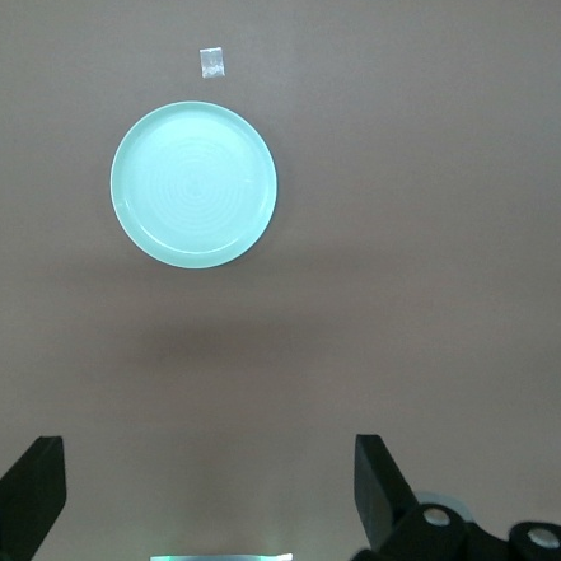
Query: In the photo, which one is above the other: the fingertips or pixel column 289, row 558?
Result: the fingertips
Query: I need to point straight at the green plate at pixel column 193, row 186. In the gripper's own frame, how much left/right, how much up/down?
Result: 4.5 cm left, 11.2 cm up
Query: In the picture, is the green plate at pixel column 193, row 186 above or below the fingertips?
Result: above
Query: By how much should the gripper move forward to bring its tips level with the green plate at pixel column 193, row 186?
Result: about 41.1 cm
